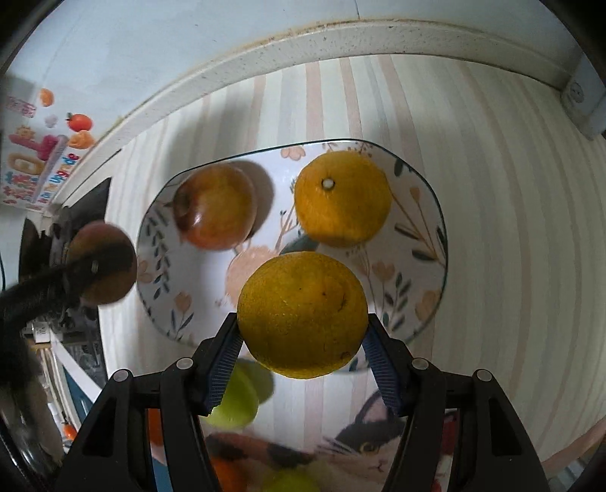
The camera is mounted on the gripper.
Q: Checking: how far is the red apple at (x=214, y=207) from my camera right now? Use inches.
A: 5.5 in
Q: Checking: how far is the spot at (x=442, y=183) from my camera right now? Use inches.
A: 6.0 in
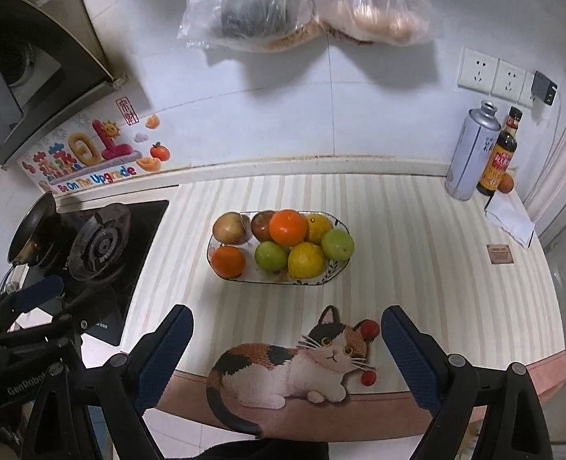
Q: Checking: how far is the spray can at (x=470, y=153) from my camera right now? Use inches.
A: 15.7 in
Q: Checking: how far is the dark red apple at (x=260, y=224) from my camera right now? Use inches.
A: 18.2 in
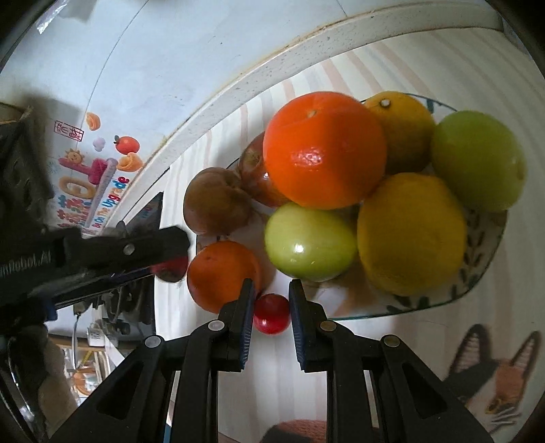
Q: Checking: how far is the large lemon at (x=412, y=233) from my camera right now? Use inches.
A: 2.9 in
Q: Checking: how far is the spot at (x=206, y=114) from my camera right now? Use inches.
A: 11.8 in
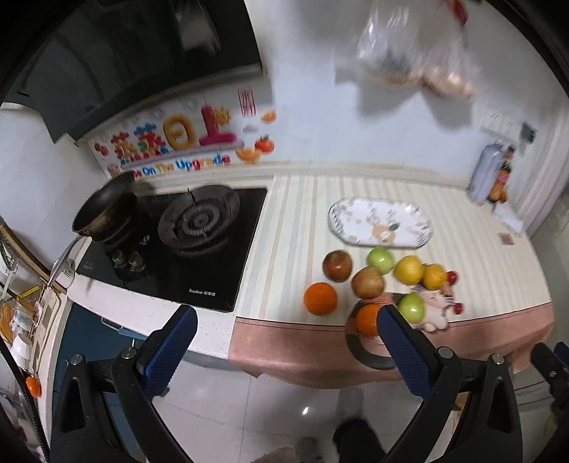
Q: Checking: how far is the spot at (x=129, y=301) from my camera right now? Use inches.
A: 18.3 in
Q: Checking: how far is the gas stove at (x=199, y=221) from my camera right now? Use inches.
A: 23.2 in
